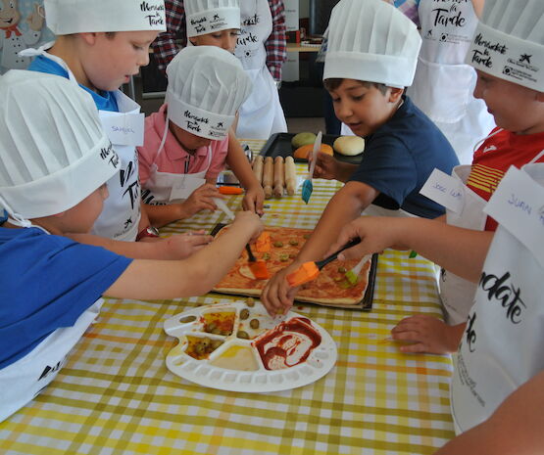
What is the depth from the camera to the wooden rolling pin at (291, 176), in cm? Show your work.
Opposite edges: (290, 156), (291, 195)
Physical size parallel to the image plane ≈ 13.0 cm
Apparent size = sqrt((291 - 290)^2 + (195 - 156)^2) = 39 px
Focal length ≈ 480 px
Depth = focal length * physical size / apparent size = 480 * 13.0 / 39 = 160.0 cm
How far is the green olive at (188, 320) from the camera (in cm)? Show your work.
Opposite edges: (179, 321), (196, 317)
Physical size parallel to the image plane ≈ 3.4 cm
Apparent size = sqrt((196 - 179)^2 + (321 - 317)^2) = 17 px
Depth = focal length * physical size / apparent size = 480 * 3.4 / 17 = 96.0 cm
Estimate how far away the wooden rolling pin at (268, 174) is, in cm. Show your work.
Opposite edges: (268, 157), (267, 197)
Physical size parallel to the image plane ≈ 13.5 cm
Apparent size = sqrt((268 - 267)^2 + (197 - 157)^2) = 40 px
Depth = focal length * physical size / apparent size = 480 * 13.5 / 40 = 162.0 cm
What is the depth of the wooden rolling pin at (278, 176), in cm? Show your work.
Opposite edges: (279, 156), (278, 197)
Physical size parallel to the image plane ≈ 13.7 cm
Apparent size = sqrt((279 - 278)^2 + (197 - 156)^2) = 41 px
Depth = focal length * physical size / apparent size = 480 * 13.7 / 41 = 160.4 cm
